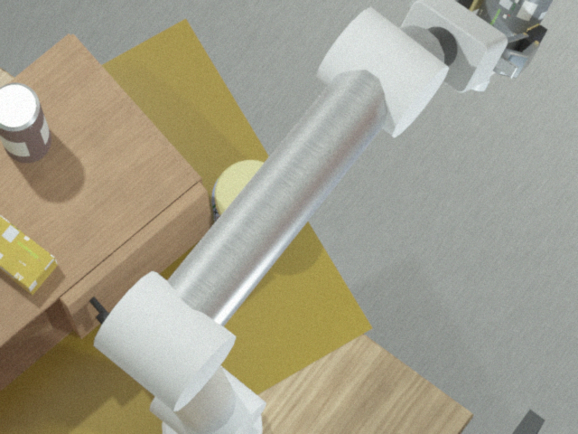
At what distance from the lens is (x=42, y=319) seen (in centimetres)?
281.5

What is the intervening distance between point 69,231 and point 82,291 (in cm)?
6.8

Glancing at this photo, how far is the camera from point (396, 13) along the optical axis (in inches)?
155.70

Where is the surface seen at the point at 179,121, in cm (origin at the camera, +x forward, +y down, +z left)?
(292.4, -11.2, 12.9)

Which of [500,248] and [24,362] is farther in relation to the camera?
[500,248]

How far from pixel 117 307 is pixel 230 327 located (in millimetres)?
694

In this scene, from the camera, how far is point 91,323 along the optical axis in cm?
283.1

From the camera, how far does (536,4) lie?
102.00 inches

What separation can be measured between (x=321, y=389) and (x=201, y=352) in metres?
0.69

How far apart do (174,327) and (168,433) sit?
64.5 centimetres

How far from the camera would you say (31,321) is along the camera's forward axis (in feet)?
8.83

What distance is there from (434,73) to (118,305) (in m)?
0.39

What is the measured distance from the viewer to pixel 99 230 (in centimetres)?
271.0

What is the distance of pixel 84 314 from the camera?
2.77 m

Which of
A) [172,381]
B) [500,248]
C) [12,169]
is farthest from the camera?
[500,248]

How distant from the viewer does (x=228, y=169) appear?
9.217ft

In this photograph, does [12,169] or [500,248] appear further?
[500,248]

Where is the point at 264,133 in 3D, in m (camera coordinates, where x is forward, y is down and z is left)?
(3.908, -0.131, 0.039)

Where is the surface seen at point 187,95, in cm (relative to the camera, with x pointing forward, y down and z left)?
(293.2, -14.3, 11.9)

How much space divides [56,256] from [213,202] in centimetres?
21.1

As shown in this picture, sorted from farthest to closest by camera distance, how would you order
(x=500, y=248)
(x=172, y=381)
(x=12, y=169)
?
(x=500, y=248), (x=12, y=169), (x=172, y=381)

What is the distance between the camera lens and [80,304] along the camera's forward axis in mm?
2721
